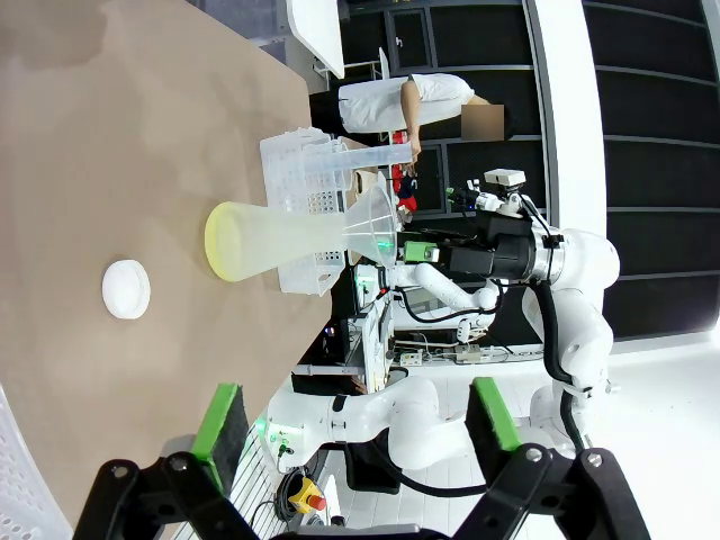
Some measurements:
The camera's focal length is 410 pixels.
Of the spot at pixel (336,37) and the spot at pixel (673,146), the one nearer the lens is the spot at pixel (336,37).
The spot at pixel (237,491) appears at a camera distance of 0.73 meters.
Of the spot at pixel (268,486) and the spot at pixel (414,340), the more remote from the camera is the spot at pixel (414,340).
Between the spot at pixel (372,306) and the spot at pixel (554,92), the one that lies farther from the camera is the spot at pixel (554,92).
